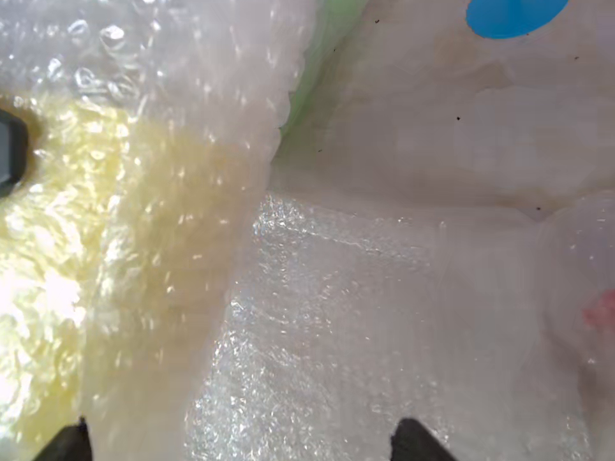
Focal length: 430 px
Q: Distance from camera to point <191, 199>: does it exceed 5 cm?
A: yes
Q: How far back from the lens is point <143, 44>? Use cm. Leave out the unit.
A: 9.4
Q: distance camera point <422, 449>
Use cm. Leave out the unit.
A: 8.9
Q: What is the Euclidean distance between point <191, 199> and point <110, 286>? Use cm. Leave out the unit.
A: 2.9
